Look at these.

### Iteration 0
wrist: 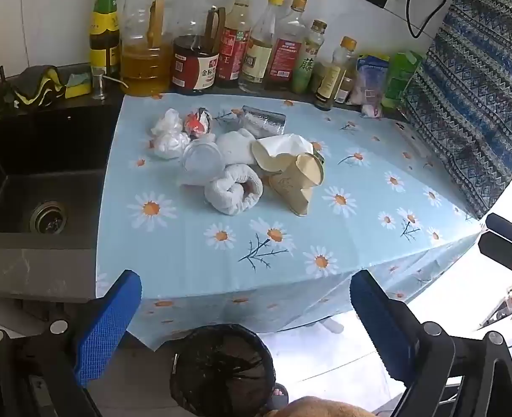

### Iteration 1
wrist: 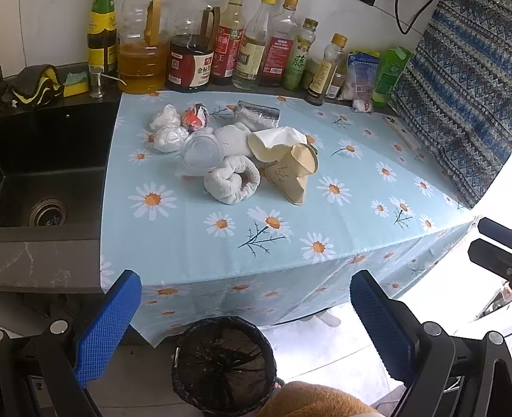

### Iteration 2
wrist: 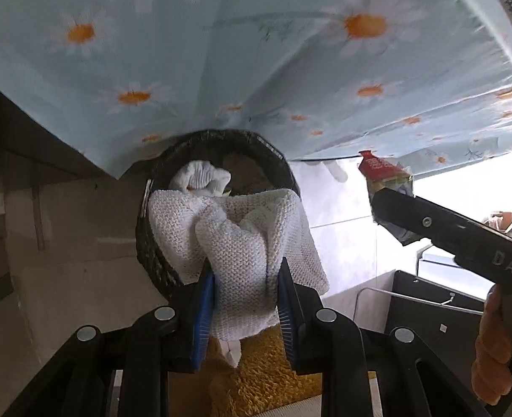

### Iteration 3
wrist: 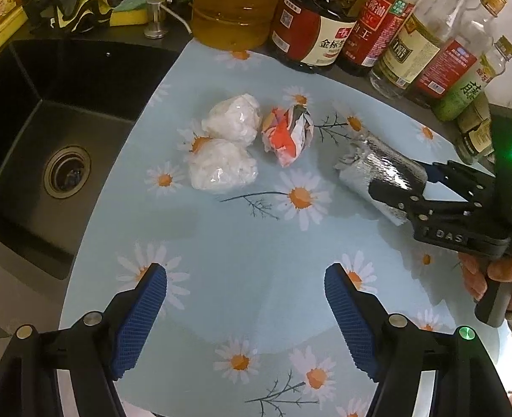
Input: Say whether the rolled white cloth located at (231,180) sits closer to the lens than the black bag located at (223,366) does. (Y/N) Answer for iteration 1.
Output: Y
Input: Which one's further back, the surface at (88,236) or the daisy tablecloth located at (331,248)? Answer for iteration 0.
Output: My answer is the daisy tablecloth located at (331,248).
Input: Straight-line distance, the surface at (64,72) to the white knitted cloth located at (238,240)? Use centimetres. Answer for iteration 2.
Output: About 12 centimeters apart.
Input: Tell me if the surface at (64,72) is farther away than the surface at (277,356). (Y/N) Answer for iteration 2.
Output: N
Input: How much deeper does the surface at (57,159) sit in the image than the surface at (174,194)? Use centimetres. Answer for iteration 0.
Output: About 13 centimeters.
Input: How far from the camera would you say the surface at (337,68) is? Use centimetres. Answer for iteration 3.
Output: About 33 centimeters from the camera.
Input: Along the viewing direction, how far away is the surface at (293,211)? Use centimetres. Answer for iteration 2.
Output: The camera is 12 centimeters from the surface at (293,211).
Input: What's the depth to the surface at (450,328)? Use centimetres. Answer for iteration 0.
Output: 127 centimeters.
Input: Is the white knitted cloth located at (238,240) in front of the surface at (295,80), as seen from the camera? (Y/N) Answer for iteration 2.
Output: Y
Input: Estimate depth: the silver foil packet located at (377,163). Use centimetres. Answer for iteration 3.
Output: 23 centimeters from the camera.
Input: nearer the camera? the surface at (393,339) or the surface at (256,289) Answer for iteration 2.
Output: That's the surface at (393,339).
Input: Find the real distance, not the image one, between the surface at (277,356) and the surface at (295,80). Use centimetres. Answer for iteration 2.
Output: Around 25 centimeters, point to point.
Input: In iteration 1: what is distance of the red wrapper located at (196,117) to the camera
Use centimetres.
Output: Approximately 42 centimeters.
